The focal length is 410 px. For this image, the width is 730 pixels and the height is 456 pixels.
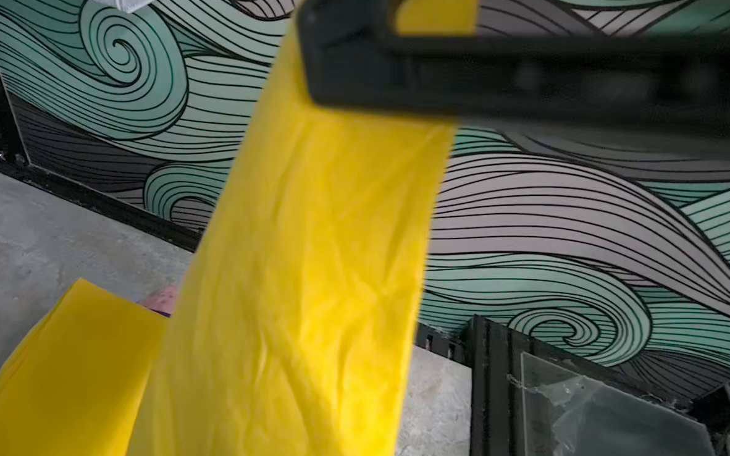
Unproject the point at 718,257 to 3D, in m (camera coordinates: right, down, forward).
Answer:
(0.348, 0.030, 0.482)

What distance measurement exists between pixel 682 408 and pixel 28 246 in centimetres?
84.8

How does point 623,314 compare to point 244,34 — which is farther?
point 623,314

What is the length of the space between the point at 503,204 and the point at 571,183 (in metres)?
0.07

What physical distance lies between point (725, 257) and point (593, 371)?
19.0cm

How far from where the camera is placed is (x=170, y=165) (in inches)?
21.47

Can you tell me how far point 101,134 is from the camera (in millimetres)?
533

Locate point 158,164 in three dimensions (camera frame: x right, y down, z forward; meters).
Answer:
(-0.292, -0.084, 0.548)

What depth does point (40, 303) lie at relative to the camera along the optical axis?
41.0 centimetres

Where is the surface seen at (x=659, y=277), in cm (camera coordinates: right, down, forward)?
(31.3, 5.2, 51.0)

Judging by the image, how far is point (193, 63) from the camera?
45.2cm

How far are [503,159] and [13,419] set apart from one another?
1.596 ft

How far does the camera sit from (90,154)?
0.56 m

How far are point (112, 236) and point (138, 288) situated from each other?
8.8 centimetres

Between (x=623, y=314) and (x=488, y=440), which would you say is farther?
(x=623, y=314)

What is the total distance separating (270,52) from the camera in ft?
1.42

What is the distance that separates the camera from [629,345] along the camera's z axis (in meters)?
0.58

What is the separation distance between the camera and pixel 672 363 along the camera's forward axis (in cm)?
57.8

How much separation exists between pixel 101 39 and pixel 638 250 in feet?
2.09

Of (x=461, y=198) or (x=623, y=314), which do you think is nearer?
(x=461, y=198)

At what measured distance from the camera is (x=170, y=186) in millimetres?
568

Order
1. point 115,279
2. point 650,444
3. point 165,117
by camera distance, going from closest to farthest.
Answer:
point 115,279 < point 165,117 < point 650,444

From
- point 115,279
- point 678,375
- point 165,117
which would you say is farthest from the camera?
point 678,375
